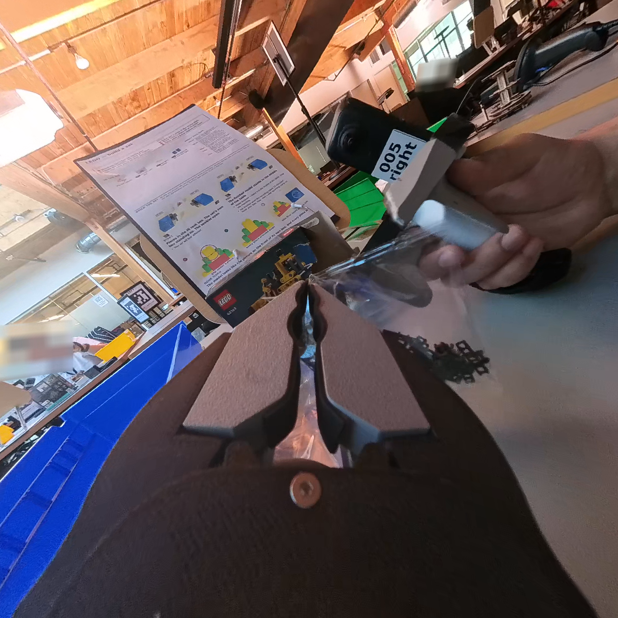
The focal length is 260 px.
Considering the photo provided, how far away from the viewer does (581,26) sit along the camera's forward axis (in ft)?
1.73

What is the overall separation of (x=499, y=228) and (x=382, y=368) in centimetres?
10.5

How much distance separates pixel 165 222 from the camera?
0.45 meters

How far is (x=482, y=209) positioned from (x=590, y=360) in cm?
9.8

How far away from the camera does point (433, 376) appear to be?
0.257 ft

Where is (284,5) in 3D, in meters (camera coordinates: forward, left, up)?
(4.117, 0.386, 4.822)

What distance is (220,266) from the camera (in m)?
0.44

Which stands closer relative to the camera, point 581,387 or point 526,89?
point 581,387

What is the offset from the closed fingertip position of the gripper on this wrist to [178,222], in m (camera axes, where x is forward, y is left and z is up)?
(0.298, 0.227, 0.135)

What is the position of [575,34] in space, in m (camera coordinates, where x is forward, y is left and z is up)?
(0.529, -0.542, 0.559)

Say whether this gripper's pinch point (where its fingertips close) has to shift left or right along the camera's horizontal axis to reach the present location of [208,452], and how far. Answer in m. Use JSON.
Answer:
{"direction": "left", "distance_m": 0.023}

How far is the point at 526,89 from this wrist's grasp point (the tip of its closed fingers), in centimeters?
88.0

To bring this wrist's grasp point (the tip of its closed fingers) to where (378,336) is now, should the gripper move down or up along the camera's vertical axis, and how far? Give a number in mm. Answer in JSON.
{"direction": "down", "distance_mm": 25}

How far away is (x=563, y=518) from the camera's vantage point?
0.10m

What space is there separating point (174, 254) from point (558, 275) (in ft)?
1.56

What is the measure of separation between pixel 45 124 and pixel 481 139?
11.339 ft

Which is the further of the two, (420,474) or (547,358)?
(547,358)

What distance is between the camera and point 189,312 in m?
1.67

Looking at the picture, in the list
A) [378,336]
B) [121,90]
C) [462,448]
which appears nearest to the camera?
[462,448]

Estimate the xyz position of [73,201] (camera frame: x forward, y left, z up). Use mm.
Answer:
(4584, 4157, 1892)

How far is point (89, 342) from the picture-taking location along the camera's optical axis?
6.732ft

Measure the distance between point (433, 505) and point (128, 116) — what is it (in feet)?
20.69

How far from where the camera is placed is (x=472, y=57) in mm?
2757

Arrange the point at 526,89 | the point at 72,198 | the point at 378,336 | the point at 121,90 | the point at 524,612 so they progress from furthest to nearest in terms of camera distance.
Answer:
the point at 72,198 → the point at 121,90 → the point at 526,89 → the point at 378,336 → the point at 524,612

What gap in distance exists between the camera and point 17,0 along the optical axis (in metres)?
2.13

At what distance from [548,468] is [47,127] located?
12.251 ft

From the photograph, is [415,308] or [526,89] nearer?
[415,308]
